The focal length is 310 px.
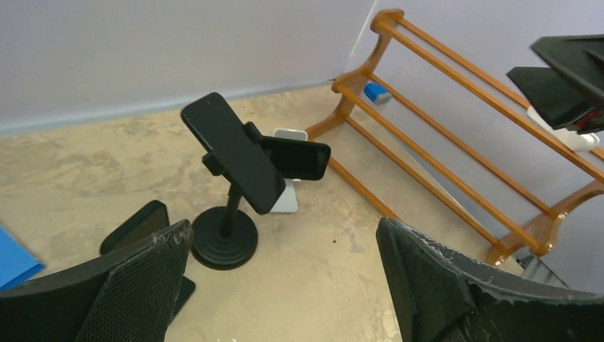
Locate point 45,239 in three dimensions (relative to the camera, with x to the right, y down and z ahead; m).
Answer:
(-0.362, 0.090, 0.421)

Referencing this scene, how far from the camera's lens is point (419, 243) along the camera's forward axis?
4.47 inches

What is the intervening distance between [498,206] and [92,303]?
70.6 centimetres

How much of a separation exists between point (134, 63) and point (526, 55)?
2.589ft

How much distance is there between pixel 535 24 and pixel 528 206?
367 mm

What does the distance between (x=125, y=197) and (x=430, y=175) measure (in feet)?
2.387

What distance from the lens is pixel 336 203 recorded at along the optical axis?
25.26 inches

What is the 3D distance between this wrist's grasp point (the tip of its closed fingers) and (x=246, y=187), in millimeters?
201

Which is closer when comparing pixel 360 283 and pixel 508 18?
pixel 360 283

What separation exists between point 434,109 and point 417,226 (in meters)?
0.340

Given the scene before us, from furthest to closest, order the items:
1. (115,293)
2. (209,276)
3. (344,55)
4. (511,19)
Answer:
(344,55) → (511,19) → (209,276) → (115,293)

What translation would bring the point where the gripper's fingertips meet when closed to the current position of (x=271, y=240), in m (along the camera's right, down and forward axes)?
(-0.054, 0.091, 0.386)

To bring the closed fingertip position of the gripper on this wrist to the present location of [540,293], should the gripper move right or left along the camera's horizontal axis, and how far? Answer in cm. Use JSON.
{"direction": "right", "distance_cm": 5.8}

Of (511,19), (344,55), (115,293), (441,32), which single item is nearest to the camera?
(115,293)

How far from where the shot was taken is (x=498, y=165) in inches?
29.06

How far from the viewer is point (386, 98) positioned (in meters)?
0.649

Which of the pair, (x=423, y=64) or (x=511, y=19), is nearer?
(x=511, y=19)

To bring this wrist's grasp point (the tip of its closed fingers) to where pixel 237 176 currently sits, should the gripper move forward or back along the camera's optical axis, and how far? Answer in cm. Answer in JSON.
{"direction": "forward", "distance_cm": 18.7}

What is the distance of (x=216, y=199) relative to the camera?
0.552 meters

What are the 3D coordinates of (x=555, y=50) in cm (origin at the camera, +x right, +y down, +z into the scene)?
(20.9, -10.3, 25.4)

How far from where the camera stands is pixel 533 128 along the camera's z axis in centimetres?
48.1

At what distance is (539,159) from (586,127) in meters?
0.450

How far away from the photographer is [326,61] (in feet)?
3.018

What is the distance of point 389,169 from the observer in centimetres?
76.0

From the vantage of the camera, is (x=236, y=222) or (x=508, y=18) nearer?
(x=236, y=222)

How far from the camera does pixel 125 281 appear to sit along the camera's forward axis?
9.1 cm

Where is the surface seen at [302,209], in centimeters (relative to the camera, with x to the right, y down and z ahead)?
(-0.8, 6.9, 60.3)
